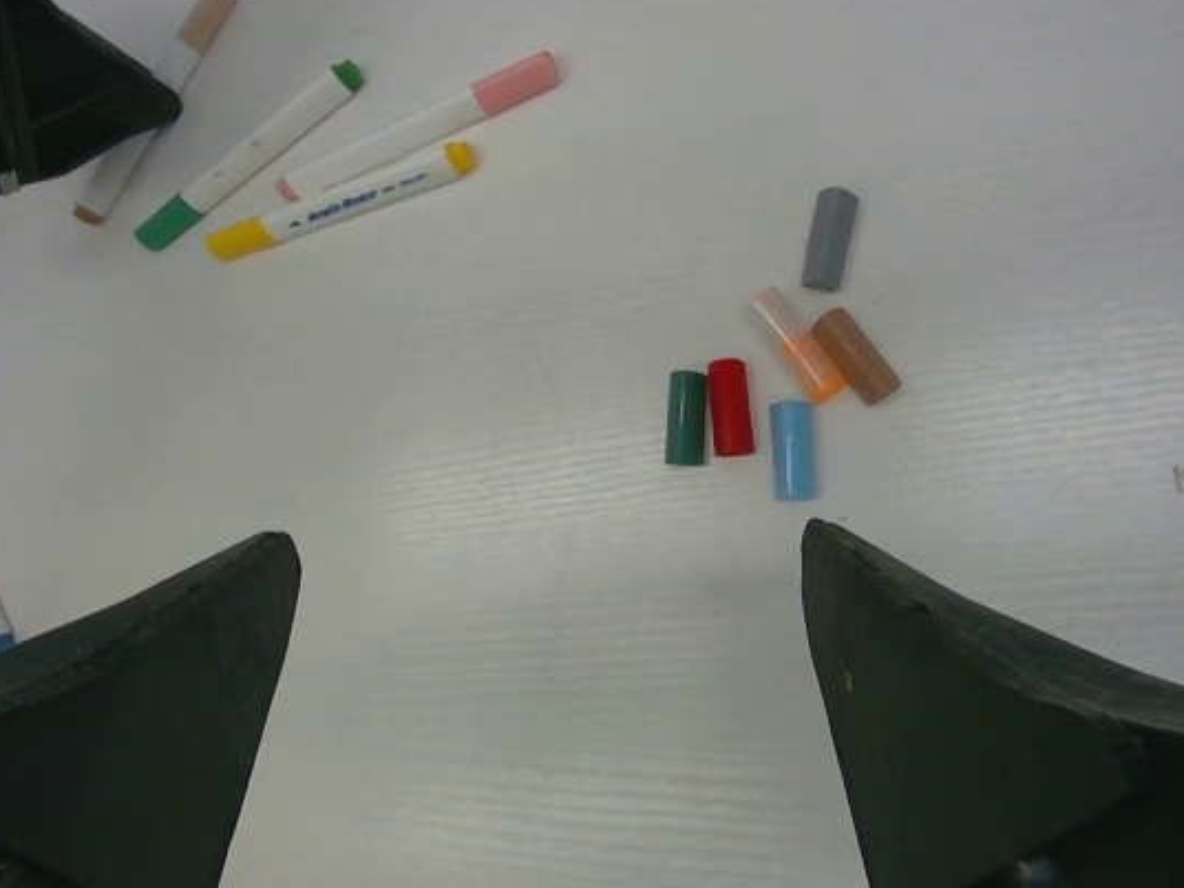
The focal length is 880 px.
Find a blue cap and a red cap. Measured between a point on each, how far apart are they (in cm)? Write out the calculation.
Blue cap: at (789, 416), depth ≈ 26.8 cm
Red cap: at (732, 407), depth ≈ 27.5 cm
Difference across the image ≈ 1.7 cm
Depth difference = 27.5 − 26.8 = 0.7 cm
Total distance = √(difference across the image² + depth difference²) = √(1.7² + 0.7²) = 1.8 cm
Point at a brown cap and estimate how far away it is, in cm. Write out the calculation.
Position in the image: (840, 334)
Opposite edges: (824, 315), (886, 395)
Size in the image = √((886 − 824)² + (395 − 315)²) = 101 px
Actual size ≈ 3.1 cm
Depth = focal length × actual size ÷ size in the image = 880 × 3.1 ÷ 101 = 27.0 cm
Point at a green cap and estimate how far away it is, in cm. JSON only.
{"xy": [177, 217], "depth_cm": 37.1}
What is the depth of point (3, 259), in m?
0.417
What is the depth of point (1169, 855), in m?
0.058
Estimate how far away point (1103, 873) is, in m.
0.065
